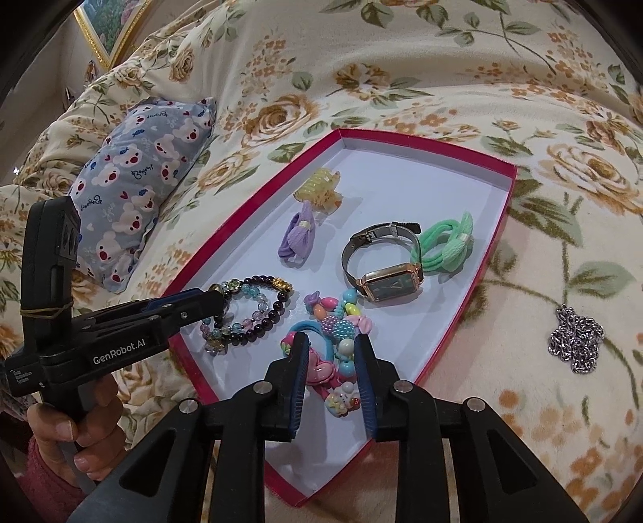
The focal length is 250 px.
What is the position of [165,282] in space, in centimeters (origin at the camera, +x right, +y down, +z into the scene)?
(-24.0, 0.9, 31.5)

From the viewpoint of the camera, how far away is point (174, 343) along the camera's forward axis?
16.9cm

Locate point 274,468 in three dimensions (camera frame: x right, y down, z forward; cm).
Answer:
(-3.2, 11.9, 11.7)

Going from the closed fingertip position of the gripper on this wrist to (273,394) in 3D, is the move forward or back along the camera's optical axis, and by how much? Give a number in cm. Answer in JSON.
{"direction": "back", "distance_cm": 5.5}

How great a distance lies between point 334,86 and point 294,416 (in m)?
0.508

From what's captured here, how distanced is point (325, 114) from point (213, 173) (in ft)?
0.888

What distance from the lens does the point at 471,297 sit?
0.141m

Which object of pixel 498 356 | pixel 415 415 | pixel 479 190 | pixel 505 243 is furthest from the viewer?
pixel 479 190

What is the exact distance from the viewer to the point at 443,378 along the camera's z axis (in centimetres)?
12.1

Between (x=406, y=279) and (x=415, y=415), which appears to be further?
(x=406, y=279)

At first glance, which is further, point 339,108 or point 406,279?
point 339,108

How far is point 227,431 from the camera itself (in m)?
0.056

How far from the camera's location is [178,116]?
46.6 cm

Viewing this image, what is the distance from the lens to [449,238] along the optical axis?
15.3 centimetres

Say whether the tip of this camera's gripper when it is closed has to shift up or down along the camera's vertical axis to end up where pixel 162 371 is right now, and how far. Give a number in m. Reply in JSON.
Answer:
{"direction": "down", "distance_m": 0.073}

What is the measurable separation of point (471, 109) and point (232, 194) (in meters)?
0.397

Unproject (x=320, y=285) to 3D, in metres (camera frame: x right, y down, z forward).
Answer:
(-0.004, 0.007, 0.186)

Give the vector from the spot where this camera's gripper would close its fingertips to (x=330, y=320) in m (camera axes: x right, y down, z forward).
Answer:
(0.001, -0.009, 0.024)

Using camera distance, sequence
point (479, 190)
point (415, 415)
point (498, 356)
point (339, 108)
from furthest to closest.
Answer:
point (339, 108) → point (479, 190) → point (498, 356) → point (415, 415)

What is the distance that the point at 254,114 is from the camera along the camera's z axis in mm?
445

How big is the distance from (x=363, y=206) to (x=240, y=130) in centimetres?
43.6

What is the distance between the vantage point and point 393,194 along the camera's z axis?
21.4cm

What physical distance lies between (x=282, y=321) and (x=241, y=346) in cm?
3.9

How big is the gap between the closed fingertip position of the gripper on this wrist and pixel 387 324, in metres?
0.045

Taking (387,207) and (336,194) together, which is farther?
(336,194)

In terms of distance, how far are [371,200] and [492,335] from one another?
155 mm

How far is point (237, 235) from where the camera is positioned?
24.1cm
